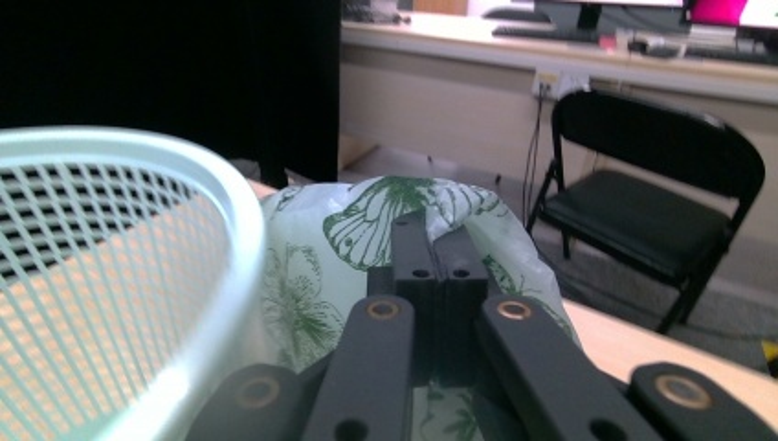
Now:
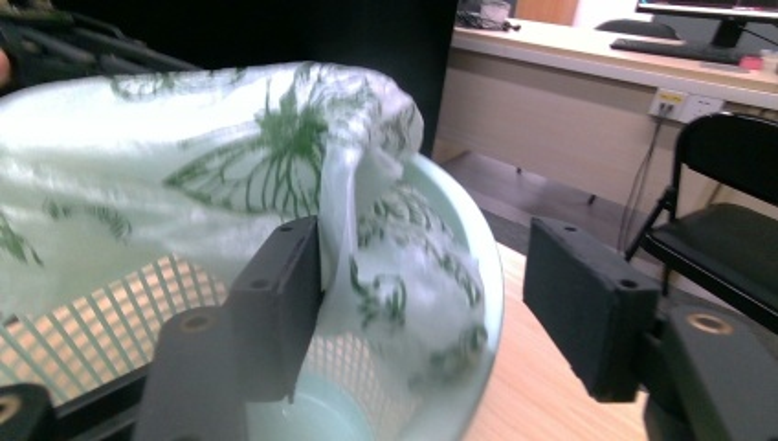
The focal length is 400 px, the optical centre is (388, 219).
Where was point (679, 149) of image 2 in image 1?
[555, 124]
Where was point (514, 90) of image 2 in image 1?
[411, 82]
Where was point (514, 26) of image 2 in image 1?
[404, 18]
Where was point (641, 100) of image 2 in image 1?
[523, 81]
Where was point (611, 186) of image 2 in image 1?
[511, 163]
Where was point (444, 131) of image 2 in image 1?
[351, 127]
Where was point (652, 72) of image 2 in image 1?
[529, 55]
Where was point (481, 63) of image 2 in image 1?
[376, 57]
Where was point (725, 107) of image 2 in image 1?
[590, 83]
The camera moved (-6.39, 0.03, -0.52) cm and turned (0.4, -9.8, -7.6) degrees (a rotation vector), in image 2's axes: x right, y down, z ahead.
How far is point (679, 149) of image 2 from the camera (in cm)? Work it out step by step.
Same point in image 1: (555, 124)
Lens distortion: small
Without the rotation = (555, 124) rotated by (-0.4, 9.8, 7.6) degrees = (654, 148)
Parallax in x = 654 - 679 = -25 px
Pixels from centre = 654 - 388 = 266 px
Depth = (focal length * move right - pixels from centre * move ahead) / parallax = (400 * (-6.39) - 266 * (-0.52)) / (-25) = (-2556 - (-138.32)) / (-25) = -2417.68 / (-25) = 96.7 cm
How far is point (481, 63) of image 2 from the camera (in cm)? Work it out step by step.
Same point in image 1: (376, 57)
Lens distortion: small
Without the rotation = (376, 57) rotated by (-0.4, 9.8, 7.6) degrees = (466, 62)
Parallax in x = 466 - 481 = -15 px
Pixels from centre = 466 - 388 = 78 px
Depth = (focal length * move right - pixels from centre * move ahead) / parallax = (400 * (-6.39) - 78 * (-0.52)) / (-15) = (-2556 - (-40.56)) / (-15) = -2515.44 / (-15) = 167.7 cm
